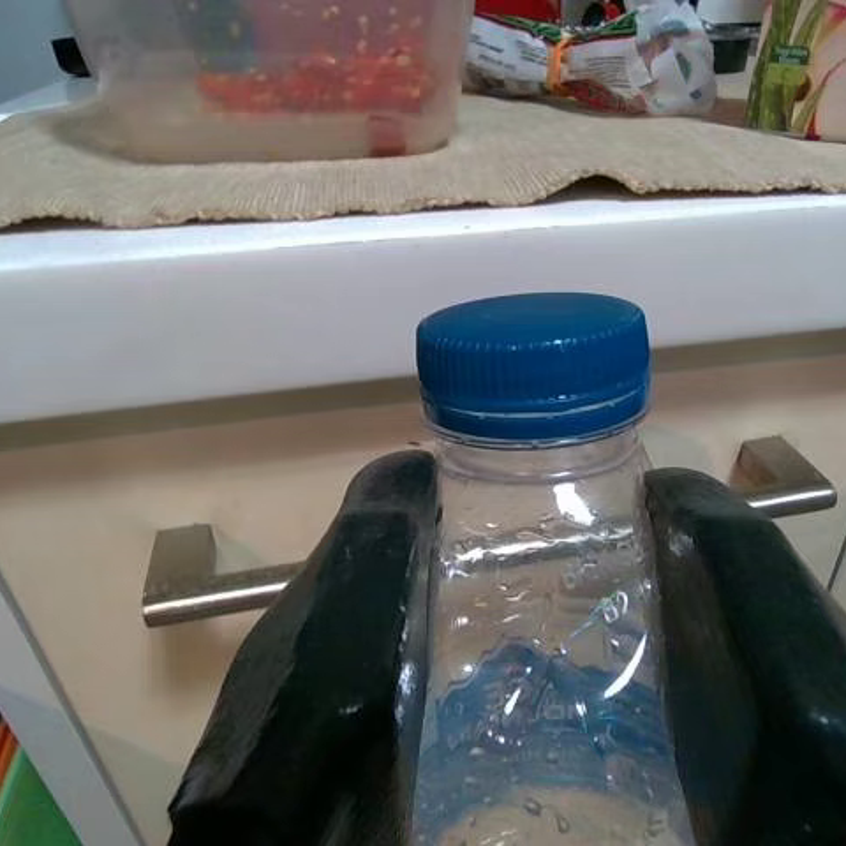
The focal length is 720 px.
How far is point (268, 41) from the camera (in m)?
0.178
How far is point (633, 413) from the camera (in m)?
0.090
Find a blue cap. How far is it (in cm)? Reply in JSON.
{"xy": [534, 362], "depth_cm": 8.0}
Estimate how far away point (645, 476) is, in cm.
9.4
